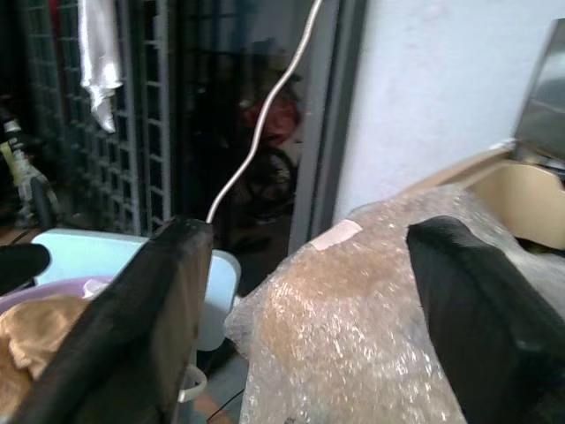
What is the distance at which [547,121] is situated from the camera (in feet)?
1.377

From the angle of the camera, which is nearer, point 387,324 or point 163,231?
point 163,231

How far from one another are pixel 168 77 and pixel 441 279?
111.2 cm

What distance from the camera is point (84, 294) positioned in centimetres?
57.7

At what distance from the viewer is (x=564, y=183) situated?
40.3 cm

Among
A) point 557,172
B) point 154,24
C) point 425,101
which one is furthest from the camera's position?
point 154,24

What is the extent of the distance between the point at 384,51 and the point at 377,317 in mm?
585

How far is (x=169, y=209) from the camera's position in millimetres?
1239

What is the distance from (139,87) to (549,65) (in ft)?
3.438

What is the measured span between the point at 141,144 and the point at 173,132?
123 millimetres

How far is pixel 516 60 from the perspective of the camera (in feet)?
1.697

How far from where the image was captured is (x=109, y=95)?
1.194 meters

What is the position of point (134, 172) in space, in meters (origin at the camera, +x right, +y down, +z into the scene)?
(-0.500, -0.116, 1.210)

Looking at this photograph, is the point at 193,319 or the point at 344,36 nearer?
the point at 193,319

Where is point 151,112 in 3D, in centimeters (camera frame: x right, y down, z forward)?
(-41.3, -29.7, 112.6)

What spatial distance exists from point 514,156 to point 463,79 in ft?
0.666

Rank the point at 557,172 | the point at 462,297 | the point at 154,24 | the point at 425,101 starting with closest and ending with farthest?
the point at 462,297 < the point at 557,172 < the point at 425,101 < the point at 154,24

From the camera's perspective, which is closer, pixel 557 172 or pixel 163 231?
pixel 163 231

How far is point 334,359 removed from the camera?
0.645 ft

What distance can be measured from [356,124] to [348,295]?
1.895 feet

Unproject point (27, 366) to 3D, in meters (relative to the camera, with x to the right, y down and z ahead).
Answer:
(-0.266, 0.166, 0.374)

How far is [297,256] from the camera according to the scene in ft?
0.815

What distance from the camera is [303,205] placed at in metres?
0.826
